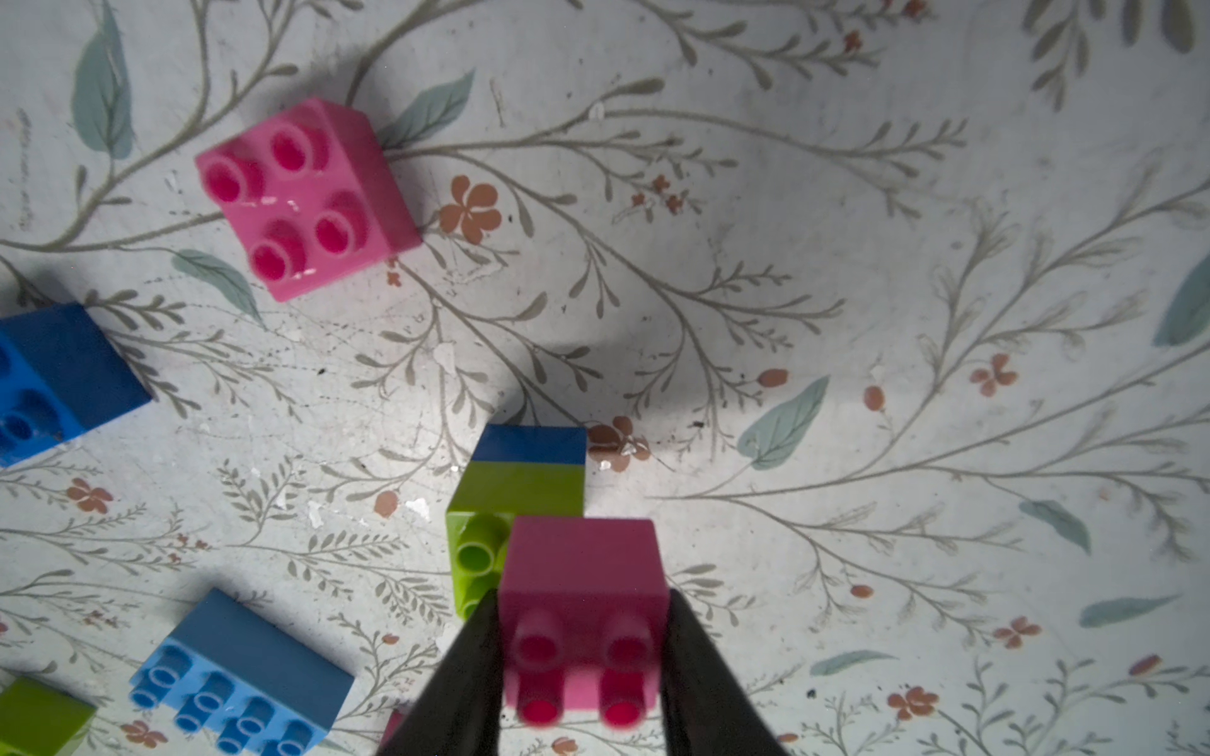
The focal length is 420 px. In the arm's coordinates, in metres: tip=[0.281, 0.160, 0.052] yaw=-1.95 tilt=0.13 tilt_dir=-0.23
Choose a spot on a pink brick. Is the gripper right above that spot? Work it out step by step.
Pink brick: at (582, 563)
Going straight down, the gripper lands at: (590, 611)
Error right in the picture ≈ -0.001 m
Error up in the picture ≈ 0.018 m
Picture right, in the arm's axes = (cos(yaw), sin(yaw)) = (cos(-1.95), sin(-1.95)) = (-0.370, -0.929)
Picture up, in the arm's axes = (-sin(yaw), cos(yaw)) = (0.929, -0.370)
Move = error right * picture right + error up * picture up = -0.001 * (-0.370, -0.929) + 0.018 * (0.929, -0.370) = (0.017, -0.006) m
New position = tip + move = (0.281, 0.160) + (0.017, -0.006) = (0.298, 0.154) m
Distance to move = sqrt(0.017^2 + (-0.006)^2) = 0.018 m
Lined up (within 0.02 m)? 0.018 < 0.02, so yes
